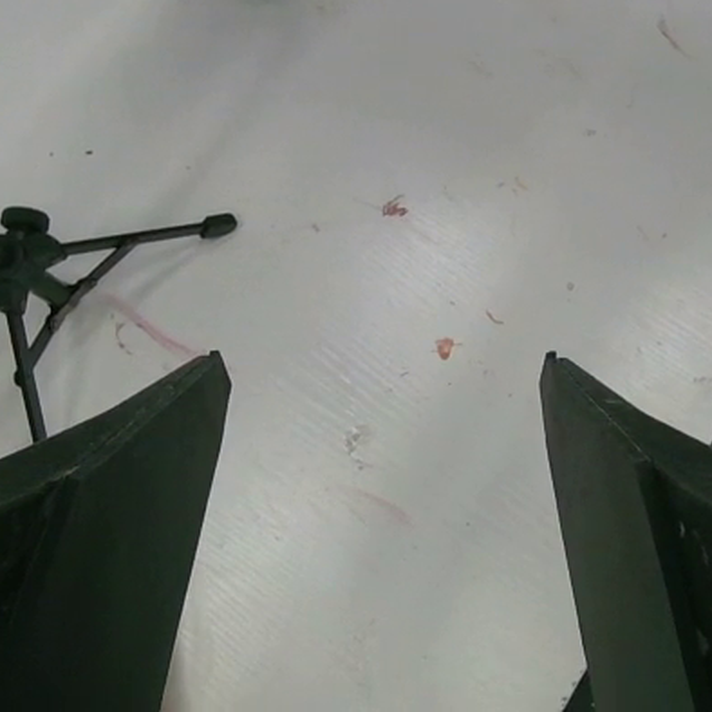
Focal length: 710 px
Is the tripod stand at (13, 259) less than 100 millimetres away from the gripper tips or not?
Answer:
no
